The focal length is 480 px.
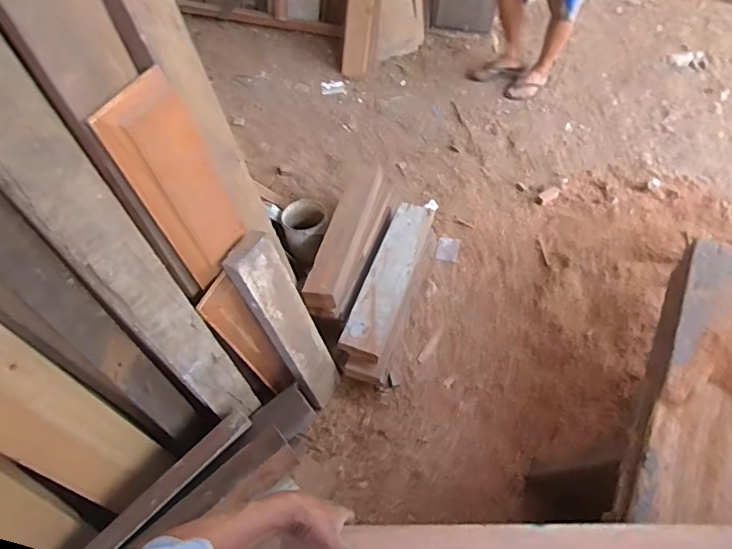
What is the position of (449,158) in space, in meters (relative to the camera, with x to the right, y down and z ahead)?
(0.391, -0.547, 2.295)

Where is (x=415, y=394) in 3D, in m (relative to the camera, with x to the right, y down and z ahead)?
(0.160, 0.397, 1.596)

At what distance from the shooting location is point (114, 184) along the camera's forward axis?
86.7 centimetres

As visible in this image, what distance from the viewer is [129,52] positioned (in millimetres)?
820

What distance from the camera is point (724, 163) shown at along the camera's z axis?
221.6 cm

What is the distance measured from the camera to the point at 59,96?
0.723m

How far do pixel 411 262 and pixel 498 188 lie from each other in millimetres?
687

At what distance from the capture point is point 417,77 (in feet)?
8.599

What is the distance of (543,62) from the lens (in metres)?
2.451

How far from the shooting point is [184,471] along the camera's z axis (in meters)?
1.161

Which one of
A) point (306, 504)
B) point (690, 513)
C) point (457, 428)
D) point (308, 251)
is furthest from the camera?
point (308, 251)

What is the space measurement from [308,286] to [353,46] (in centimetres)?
166.0

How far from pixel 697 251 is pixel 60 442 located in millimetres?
1449

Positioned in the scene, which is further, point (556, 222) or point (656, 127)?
point (656, 127)

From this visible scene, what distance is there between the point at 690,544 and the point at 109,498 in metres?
1.203

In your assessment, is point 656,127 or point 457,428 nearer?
point 457,428

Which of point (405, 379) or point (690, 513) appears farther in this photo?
point (405, 379)

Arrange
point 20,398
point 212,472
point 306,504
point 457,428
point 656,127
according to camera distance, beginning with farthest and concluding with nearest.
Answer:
point 656,127 → point 457,428 → point 212,472 → point 20,398 → point 306,504

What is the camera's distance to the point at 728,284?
0.983 metres

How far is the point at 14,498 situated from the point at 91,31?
976 mm

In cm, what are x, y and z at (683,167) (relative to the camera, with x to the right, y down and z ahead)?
(139.0, -47.0, 221.3)

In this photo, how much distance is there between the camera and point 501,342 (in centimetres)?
168.1

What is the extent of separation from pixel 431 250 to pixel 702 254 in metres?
0.973
